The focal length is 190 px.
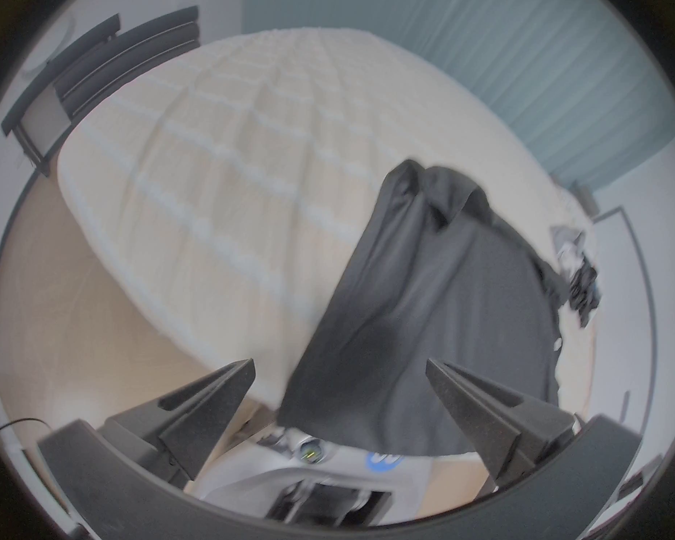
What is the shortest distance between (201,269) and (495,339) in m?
0.339

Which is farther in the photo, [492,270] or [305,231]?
[492,270]

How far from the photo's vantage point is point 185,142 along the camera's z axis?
0.148 m

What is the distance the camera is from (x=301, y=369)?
0.133 meters

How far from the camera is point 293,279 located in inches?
5.91

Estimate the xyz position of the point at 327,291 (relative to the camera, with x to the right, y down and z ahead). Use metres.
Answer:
(-0.009, 0.018, 0.156)

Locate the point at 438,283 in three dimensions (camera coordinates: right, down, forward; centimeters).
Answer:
(10.7, 1.4, 18.4)

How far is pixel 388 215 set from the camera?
0.189 metres

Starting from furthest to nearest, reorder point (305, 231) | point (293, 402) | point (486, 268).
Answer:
point (486, 268), point (305, 231), point (293, 402)

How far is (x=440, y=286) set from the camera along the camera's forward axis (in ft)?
0.603

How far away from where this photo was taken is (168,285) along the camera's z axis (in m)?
0.121

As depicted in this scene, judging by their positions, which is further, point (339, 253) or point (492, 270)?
point (492, 270)

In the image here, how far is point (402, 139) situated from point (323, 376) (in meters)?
0.320

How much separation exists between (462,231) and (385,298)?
155 mm

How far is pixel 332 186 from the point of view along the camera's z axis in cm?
18.4

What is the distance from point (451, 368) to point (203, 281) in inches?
6.79

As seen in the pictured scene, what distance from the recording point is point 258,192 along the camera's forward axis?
0.159 m

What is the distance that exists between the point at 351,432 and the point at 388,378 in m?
0.058

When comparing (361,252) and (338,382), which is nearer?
(338,382)

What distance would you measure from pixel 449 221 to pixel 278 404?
0.883 feet

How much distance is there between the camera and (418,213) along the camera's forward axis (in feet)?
0.661

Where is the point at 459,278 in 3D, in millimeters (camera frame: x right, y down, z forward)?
(142, 9, 197)

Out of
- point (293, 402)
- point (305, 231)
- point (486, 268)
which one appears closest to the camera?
point (293, 402)
